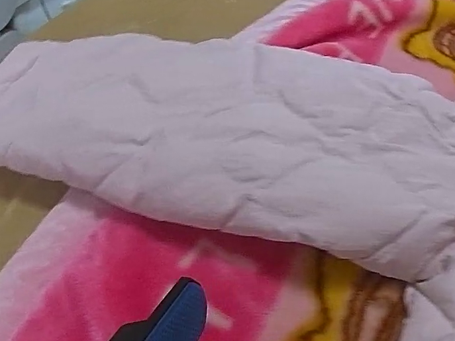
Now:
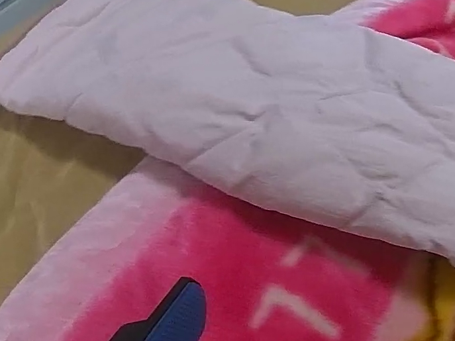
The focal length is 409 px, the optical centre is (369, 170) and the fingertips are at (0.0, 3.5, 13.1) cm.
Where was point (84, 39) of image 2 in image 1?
[16, 93]
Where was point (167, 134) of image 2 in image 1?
[77, 166]
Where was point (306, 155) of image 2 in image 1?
[185, 169]
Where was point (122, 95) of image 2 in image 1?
[43, 138]
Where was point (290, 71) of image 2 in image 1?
[177, 97]
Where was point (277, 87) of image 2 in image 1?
[165, 112]
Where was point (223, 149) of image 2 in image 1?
[120, 173]
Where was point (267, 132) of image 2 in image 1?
[154, 153]
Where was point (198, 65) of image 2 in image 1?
[100, 104]
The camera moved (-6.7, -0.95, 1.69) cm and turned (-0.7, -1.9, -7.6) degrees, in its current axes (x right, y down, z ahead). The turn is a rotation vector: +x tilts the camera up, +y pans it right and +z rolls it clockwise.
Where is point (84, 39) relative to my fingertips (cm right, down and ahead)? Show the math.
In image 1: (16, 93)
Lens distortion: too large to triangulate
Estimated depth ≈ 22.8 cm
Right of the camera ≈ -20.3 cm
Down from the camera ≈ -9.3 cm
From the fingertips = (right, down, depth) − fingertips = (-20.3, -9.3, 22.8) − (0.0, 3.5, 13.1) = (-20.3, -12.8, 9.7) cm
Between the fingers? no
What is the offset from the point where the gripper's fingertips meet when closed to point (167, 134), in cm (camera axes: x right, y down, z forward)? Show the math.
In image 1: (77, 166)
Lens distortion: too large to triangulate
Estimated depth ≈ 19.8 cm
Right of the camera ≈ -10.7 cm
Down from the camera ≈ -1.9 cm
From the fingertips = (right, down, depth) − fingertips = (-10.7, -1.9, 19.8) − (0.0, 3.5, 13.1) = (-10.7, -5.4, 6.7) cm
Between the fingers? no
